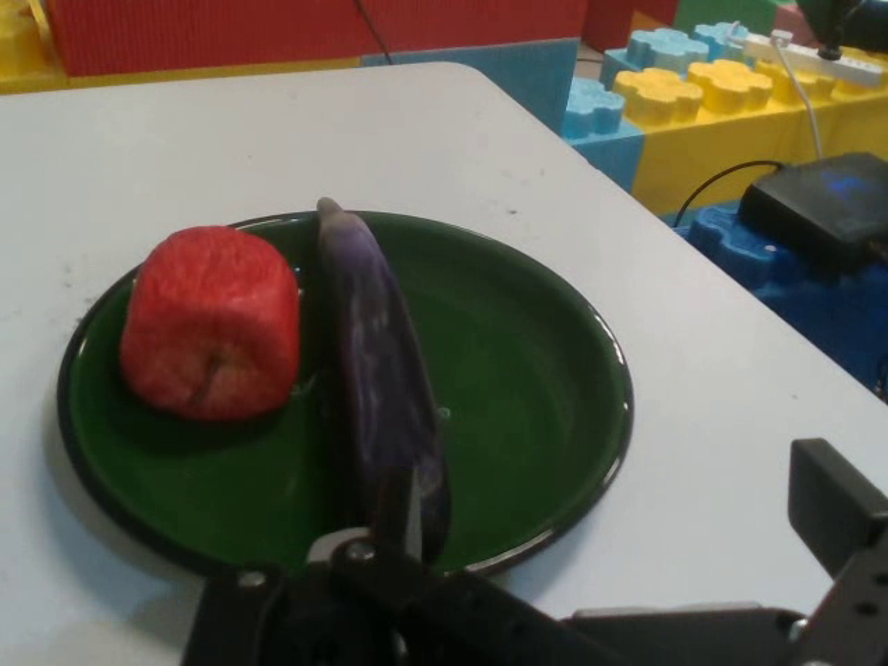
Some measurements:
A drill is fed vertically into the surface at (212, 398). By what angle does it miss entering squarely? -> About 82 deg
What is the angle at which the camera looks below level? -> About 38 deg
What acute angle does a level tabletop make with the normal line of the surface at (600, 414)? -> About 42 deg
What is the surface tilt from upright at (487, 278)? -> About 42 deg
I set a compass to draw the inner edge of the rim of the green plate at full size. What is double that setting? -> About 0.213 meters
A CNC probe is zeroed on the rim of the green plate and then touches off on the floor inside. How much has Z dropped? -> About 0.030 meters
